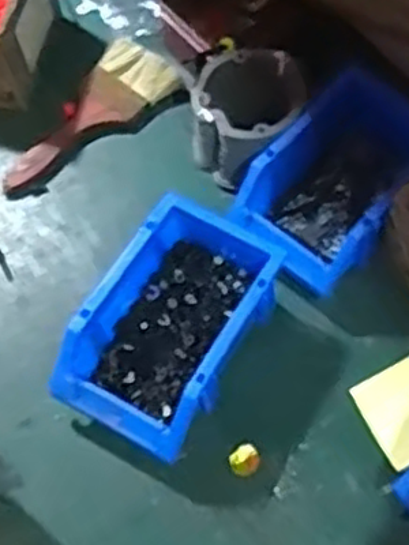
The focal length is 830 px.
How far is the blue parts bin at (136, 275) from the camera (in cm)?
66.2
